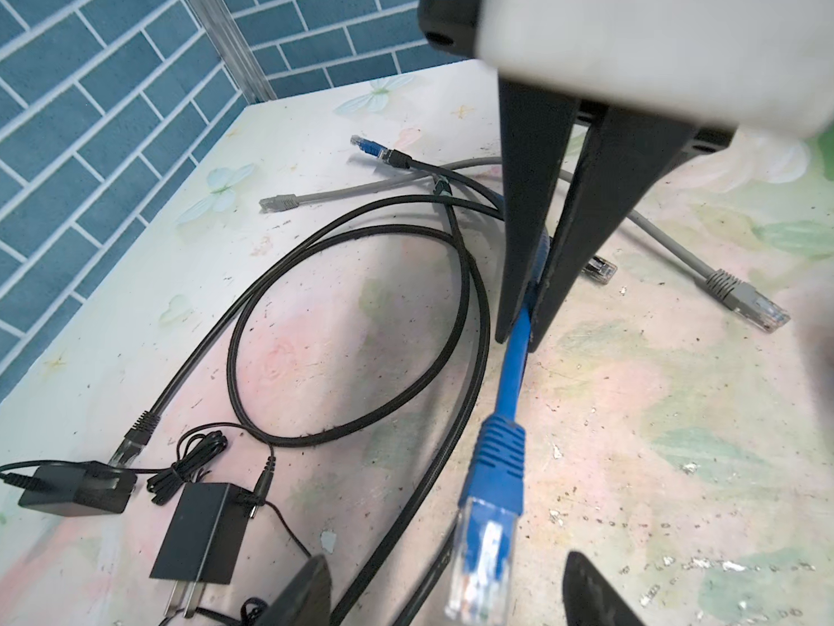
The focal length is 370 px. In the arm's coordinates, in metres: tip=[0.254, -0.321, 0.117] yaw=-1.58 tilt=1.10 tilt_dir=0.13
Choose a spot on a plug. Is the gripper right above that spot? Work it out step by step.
Plug: at (205, 532)
Going straight down, the gripper lands at: (498, 603)
Error right in the image ≈ -0.158 m
Error up in the image ≈ 0.035 m
Image right, in the arm's axes = (cos(yaw), sin(yaw)) = (cos(-1.58), sin(-1.58)) = (-0.009, -1.000)
Image up, in the arm's axes = (-sin(yaw), cos(yaw)) = (1.000, -0.009)
Move = error right * image right + error up * image up = -0.158 * (-0.009, -1.000) + 0.035 * (1.000, -0.009) = (0.036, 0.158) m
Goal = tip + move = (0.254, -0.321) + (0.036, 0.158) = (0.290, -0.163) m
Distance to move = sqrt(0.036^2 + 0.158^2) = 0.162 m
Lined up (within 0.02 m)? 0.162 >= 0.02, so no
